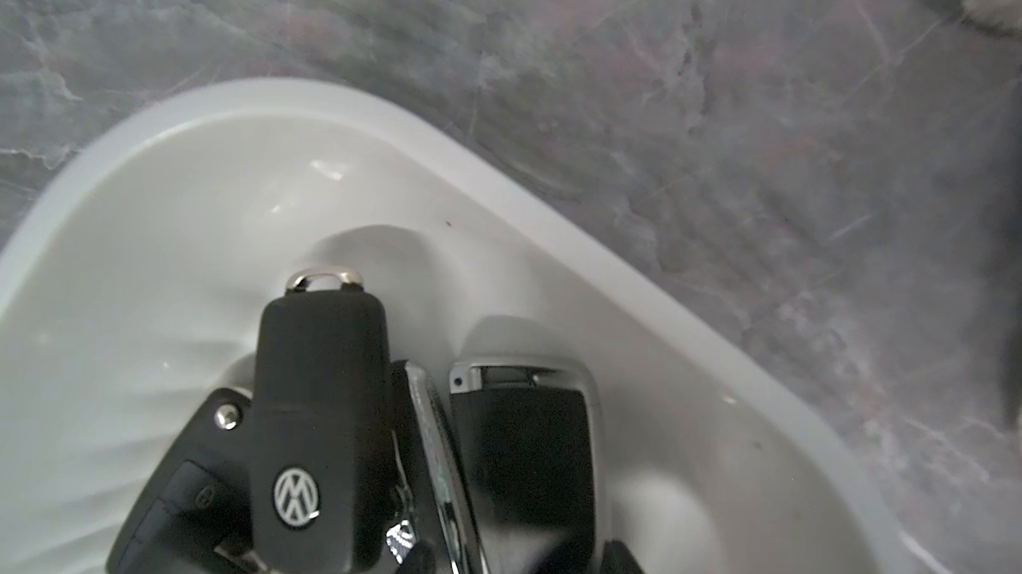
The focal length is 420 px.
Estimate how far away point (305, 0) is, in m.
0.137
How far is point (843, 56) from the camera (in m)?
0.129
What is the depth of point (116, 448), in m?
0.107
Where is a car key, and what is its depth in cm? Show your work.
Location: (323, 469)
Edge pixels: (254, 422), (389, 422)
Size in pixels = 389 - 254 = 135 px
Real size ≈ 3.2 cm
Distance = focal length × real size / size in pixels = 420 × 3.2 / 135 = 10.0 cm
